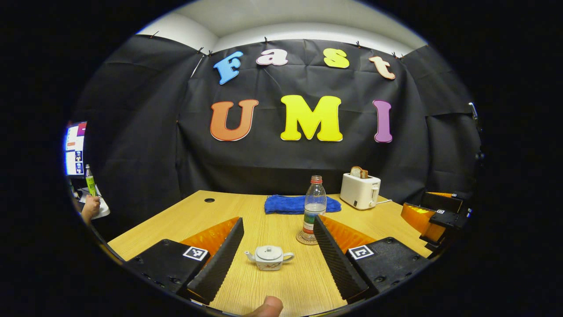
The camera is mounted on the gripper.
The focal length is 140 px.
Measured in 3D, the distance from the white toaster at (360, 190) to the table at (176, 220) is 74 cm.
From the viewpoint of this photo, the surface at (194, 219) is 41 cm away.
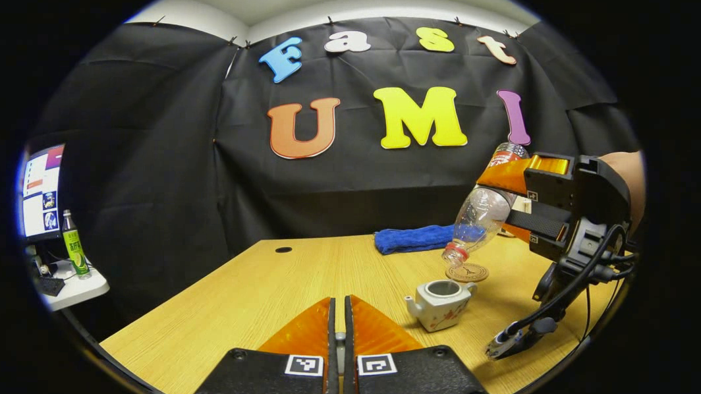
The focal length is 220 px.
Measured in 3D, the distance from the round coaster at (468, 272) to the surface at (491, 151) is 62 cm.
From the viewpoint of this photo, the white teapot at (443, 303) is 18 cm away.
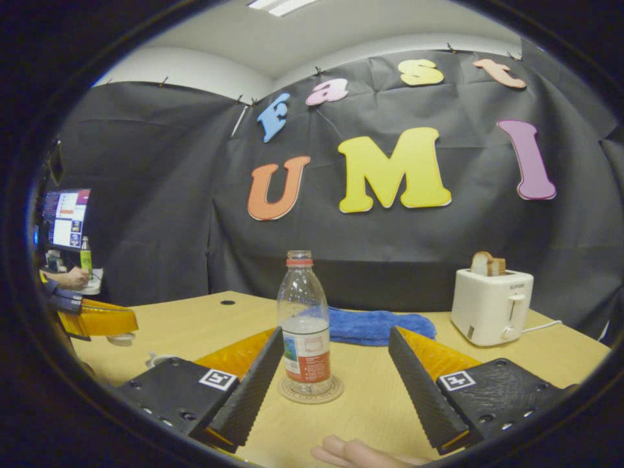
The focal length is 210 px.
Measured in 3D, the distance from the surface at (474, 158) to the surface at (166, 230) is 144 cm.
From the viewpoint of this photo, the cloth at (376, 325) is 42 cm away.
